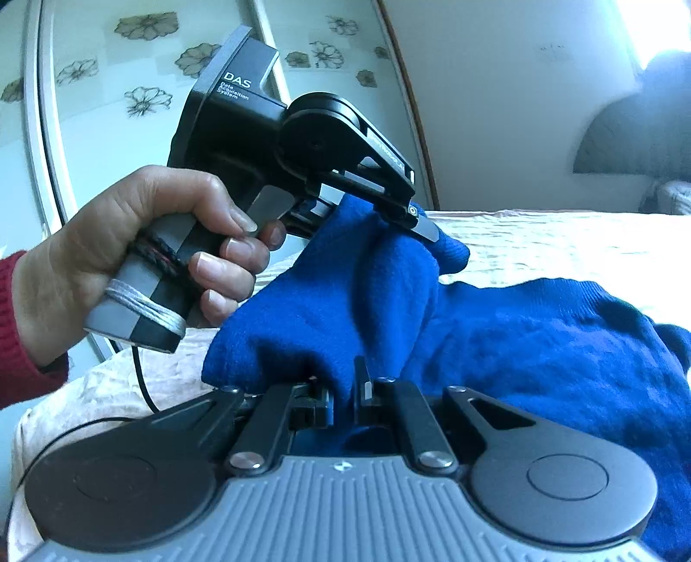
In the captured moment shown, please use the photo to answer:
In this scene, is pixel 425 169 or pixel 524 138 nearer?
pixel 524 138

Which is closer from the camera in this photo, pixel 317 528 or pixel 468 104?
pixel 317 528

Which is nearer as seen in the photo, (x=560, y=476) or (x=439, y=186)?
(x=560, y=476)

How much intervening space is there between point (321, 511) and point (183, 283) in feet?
0.362

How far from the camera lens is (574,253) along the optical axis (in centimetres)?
34.6

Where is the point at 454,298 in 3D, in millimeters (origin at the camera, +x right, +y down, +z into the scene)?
(109, 11, 300)

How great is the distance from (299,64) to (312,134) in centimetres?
106.0

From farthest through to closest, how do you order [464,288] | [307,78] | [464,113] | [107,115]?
[464,113], [307,78], [107,115], [464,288]

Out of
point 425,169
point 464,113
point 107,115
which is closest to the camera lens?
point 107,115

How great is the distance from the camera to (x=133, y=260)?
0.367ft

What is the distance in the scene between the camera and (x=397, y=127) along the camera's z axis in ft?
4.345

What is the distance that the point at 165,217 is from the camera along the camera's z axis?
11.8cm

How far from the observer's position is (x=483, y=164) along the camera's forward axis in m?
1.317

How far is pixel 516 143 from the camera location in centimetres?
115.6

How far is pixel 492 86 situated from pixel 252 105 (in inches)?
56.83

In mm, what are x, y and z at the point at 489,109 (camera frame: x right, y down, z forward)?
(652, -788, 1171)

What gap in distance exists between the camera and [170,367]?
339 mm

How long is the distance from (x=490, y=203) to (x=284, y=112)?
147.6 centimetres

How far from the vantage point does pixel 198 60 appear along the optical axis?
2.302 ft

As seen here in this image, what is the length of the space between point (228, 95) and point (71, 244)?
9.2 centimetres

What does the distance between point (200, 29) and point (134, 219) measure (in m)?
1.003

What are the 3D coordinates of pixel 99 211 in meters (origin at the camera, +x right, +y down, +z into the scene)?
(-0.095, -0.030, 0.098)

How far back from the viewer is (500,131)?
1.184 m
